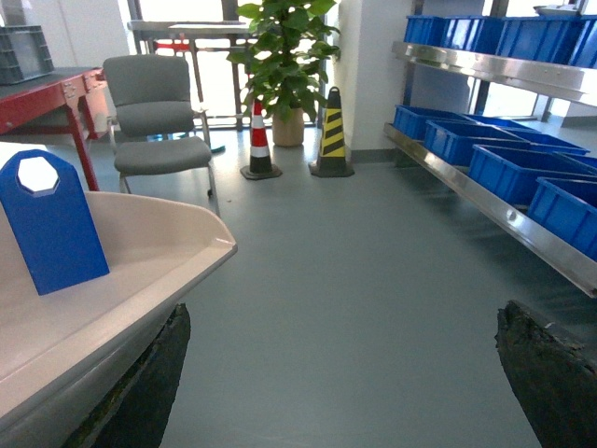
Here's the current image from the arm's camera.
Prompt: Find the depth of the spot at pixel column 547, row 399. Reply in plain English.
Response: The distance from the camera to the spot at pixel column 547, row 399 is 77 mm.

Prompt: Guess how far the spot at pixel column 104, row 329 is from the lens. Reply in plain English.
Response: The distance between the lens and the spot at pixel column 104, row 329 is 189 mm.

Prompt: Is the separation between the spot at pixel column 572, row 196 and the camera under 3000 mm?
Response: yes

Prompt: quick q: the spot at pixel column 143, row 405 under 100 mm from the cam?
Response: yes

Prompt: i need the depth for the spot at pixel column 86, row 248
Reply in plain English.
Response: The image puts the spot at pixel column 86, row 248 at a depth of 258 mm.

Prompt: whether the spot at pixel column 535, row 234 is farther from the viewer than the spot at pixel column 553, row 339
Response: yes

